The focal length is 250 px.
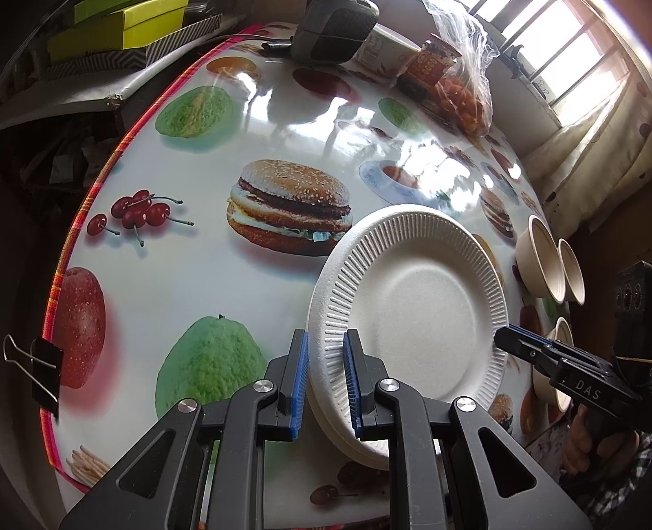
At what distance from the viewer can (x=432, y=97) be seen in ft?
1.196

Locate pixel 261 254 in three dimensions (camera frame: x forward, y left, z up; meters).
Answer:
(0.160, 0.041, 0.013)

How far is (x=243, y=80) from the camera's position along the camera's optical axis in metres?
0.214

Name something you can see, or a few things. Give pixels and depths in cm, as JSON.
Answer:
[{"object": "food-print tablecloth", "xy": [196, 261], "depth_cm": 14.2}]

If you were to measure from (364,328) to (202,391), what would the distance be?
101 millimetres

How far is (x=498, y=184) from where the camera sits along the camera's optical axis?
356 millimetres

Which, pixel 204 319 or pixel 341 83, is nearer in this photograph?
pixel 204 319

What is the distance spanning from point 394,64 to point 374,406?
50.0 centimetres

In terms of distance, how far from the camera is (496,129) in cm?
50.5

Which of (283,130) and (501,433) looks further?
(283,130)

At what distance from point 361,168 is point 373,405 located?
0.673 ft

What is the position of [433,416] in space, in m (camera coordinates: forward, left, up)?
(0.067, -0.036, -0.046)

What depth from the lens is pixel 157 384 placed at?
0.111 m

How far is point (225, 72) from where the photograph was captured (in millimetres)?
209

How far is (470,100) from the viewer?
339mm

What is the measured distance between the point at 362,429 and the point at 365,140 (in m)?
0.261

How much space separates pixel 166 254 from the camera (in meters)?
0.136

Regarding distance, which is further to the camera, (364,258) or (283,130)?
(283,130)
